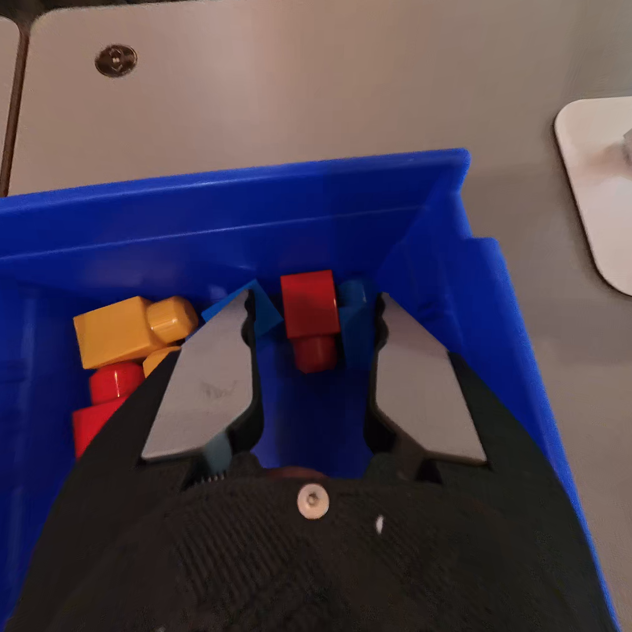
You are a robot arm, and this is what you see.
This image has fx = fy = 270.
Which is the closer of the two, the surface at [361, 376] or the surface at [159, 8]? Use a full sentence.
Comparing the surface at [361, 376] and the surface at [159, 8], the smaller distance from the camera belongs to the surface at [361, 376].
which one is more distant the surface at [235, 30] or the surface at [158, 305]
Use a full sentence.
For the surface at [235, 30] versus the surface at [158, 305], the deeper object is the surface at [235, 30].
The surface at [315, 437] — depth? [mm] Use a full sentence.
The surface at [315, 437] sits 169 millimetres from the camera.
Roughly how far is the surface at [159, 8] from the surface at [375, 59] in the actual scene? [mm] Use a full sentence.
The surface at [159, 8] and the surface at [375, 59] are 200 millimetres apart.
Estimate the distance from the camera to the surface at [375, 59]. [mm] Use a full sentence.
The surface at [375, 59] sits 229 millimetres from the camera.
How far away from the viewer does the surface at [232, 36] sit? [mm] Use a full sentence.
Measured from the camera, the surface at [232, 36] is 233 millimetres away.
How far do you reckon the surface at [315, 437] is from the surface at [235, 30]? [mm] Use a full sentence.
A string stretched from the surface at [315, 437] to the surface at [235, 30] would measure 343 millimetres.
